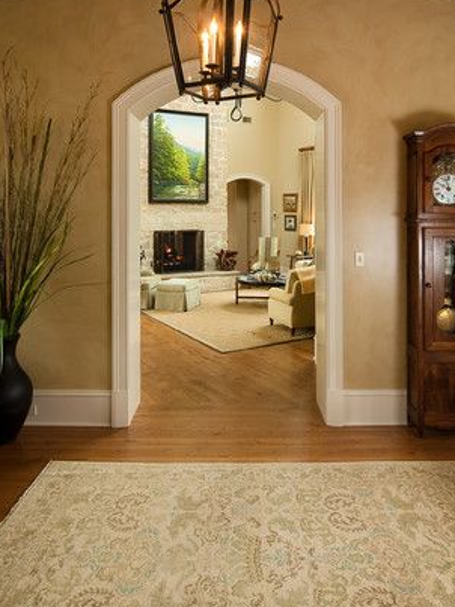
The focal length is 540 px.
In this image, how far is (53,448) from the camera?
13.2ft

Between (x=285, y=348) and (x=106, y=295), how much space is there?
2.98 m

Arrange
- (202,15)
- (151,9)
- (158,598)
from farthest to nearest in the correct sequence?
(151,9)
(158,598)
(202,15)

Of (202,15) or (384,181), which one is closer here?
(202,15)

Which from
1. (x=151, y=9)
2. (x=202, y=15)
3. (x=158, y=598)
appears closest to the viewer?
(x=202, y=15)

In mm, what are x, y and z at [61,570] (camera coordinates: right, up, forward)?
(-748, -1170, 2712)

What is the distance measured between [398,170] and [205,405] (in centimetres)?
249

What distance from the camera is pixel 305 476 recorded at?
11.6 ft

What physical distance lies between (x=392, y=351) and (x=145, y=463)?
1.99 m

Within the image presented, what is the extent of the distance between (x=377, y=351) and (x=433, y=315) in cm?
55

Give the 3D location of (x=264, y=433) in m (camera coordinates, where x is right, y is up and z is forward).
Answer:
(0.28, -0.91, 4.20)

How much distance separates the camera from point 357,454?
12.7 ft

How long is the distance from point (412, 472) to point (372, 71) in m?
2.84

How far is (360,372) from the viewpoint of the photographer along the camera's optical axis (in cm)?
432

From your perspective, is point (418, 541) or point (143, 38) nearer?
point (418, 541)

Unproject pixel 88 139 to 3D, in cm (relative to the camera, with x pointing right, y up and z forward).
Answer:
(-108, 128, 406)

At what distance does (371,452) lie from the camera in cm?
388

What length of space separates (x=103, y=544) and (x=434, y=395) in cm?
244

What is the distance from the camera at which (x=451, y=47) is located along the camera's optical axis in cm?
389

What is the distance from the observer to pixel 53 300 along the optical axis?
168 inches

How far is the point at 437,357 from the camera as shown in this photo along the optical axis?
157 inches

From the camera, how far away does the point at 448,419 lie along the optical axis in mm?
4036

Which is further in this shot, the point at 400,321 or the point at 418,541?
the point at 400,321
